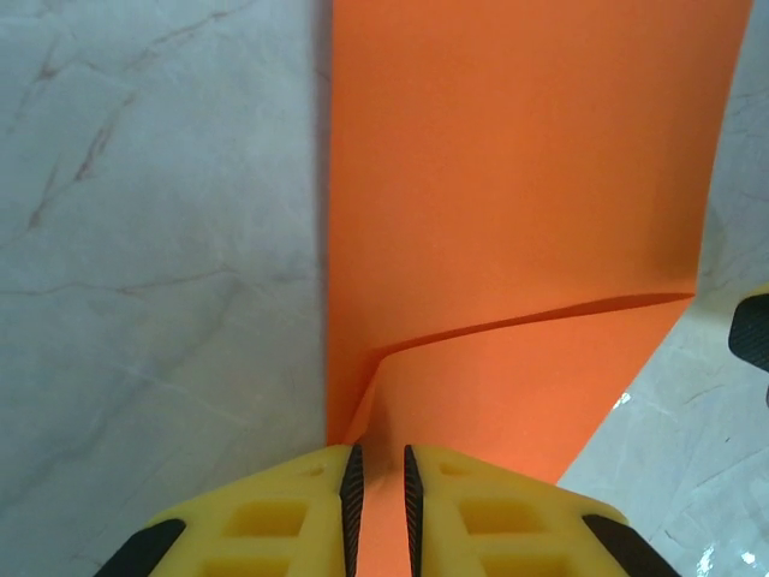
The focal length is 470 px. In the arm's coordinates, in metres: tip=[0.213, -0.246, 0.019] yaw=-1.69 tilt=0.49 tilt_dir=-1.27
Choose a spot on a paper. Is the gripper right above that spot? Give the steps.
Paper: at (518, 179)
Where the gripper would land: (376, 462)
Gap right in the image: about 0.031 m
Gap up in the image: about 0.054 m
Image right, in the arm's axes = (cos(yaw), sin(yaw)) = (cos(-1.69), sin(-1.69)) = (-0.119, -0.993)
Image up, in the arm's axes = (-sin(yaw), cos(yaw)) = (0.993, -0.119)
Move = gap right * image right + gap up * image up = 0.031 * (-0.119, -0.993) + 0.054 * (0.993, -0.119) = (0.050, -0.037) m
Target = tip + move = (0.213, -0.246) + (0.050, -0.037) = (0.263, -0.283) m
Distance to move = sqrt(0.050^2 + (-0.037)^2) = 0.062 m
Lined up (within 0.02 m)? 0.062 >= 0.02, so no
